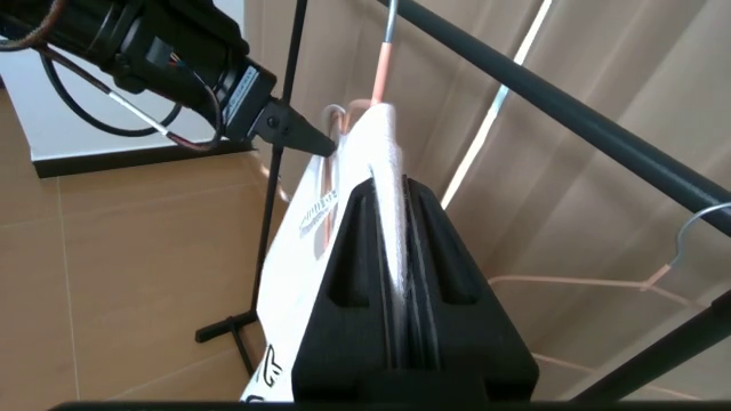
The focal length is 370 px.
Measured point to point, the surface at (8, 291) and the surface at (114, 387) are 504 mm apart.
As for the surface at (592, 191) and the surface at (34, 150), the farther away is the surface at (34, 150).
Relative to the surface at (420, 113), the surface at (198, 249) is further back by 710 mm.
